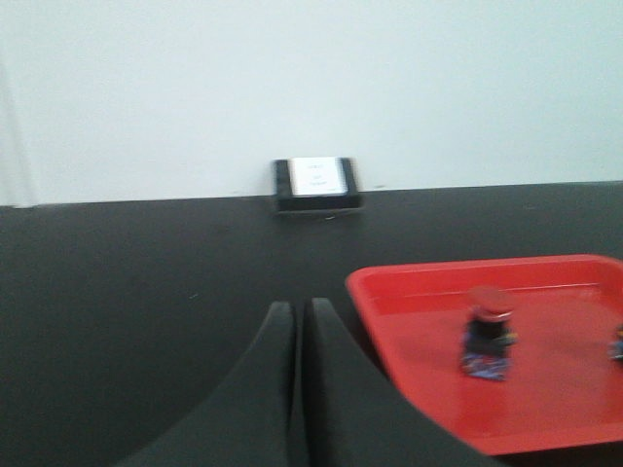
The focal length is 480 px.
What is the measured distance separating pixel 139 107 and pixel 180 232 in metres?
0.24

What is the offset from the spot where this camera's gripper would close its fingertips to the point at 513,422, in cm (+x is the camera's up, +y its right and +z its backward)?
(-13.5, 16.4, -25.7)

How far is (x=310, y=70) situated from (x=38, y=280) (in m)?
0.53

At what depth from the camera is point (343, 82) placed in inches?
33.04

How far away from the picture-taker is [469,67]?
85.5cm

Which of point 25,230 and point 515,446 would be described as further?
point 25,230

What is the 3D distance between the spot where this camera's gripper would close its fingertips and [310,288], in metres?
0.46

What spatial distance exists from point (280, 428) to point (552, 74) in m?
0.97

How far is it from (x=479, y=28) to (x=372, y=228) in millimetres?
400

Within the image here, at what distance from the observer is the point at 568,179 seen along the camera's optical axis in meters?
0.96

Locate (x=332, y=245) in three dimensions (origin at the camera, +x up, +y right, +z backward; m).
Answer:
(-0.049, 0.043, -0.691)

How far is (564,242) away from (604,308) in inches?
7.17

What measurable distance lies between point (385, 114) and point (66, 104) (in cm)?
54.6

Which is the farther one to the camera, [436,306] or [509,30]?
[509,30]

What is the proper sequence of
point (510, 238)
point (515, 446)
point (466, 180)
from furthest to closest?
point (466, 180), point (510, 238), point (515, 446)

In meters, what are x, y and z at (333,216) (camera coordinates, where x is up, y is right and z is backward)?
(-0.008, 0.051, -0.796)

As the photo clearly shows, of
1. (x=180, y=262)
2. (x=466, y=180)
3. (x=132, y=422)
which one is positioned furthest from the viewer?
(x=466, y=180)

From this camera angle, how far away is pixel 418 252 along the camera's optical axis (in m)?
0.67

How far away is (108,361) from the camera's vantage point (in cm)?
45.6

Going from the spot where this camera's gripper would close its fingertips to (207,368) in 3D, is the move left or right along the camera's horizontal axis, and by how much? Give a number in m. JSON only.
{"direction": "left", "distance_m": 0.088}

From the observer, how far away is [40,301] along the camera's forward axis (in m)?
0.56

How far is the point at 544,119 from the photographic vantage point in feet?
2.98

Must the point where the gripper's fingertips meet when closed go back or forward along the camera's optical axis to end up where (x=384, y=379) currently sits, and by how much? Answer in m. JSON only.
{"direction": "back", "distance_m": 0.038}

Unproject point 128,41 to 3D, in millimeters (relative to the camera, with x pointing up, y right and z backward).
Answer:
(273, -280, -774)

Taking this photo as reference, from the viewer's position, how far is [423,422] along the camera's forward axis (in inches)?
2.72

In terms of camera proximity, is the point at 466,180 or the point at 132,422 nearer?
the point at 132,422

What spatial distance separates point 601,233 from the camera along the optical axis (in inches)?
28.71
